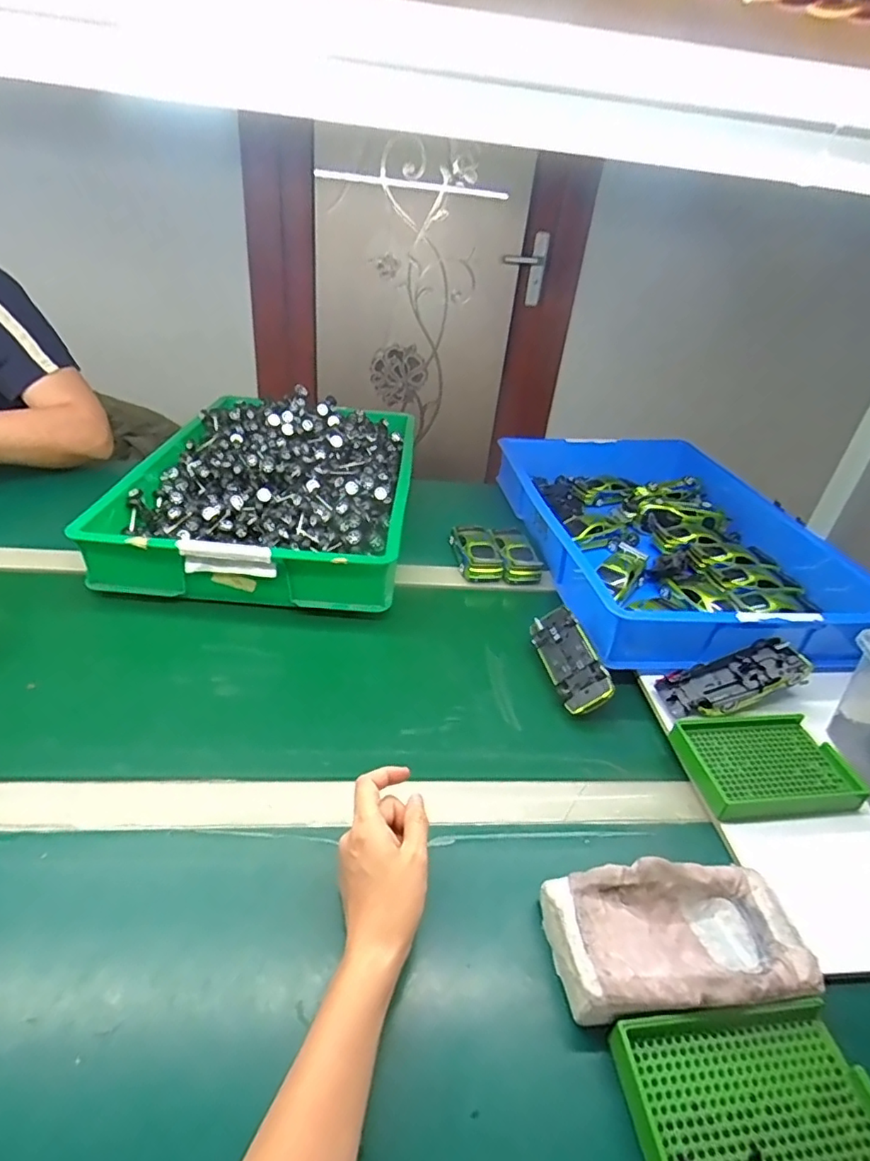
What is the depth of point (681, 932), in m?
0.360
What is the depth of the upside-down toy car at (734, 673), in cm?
56.8
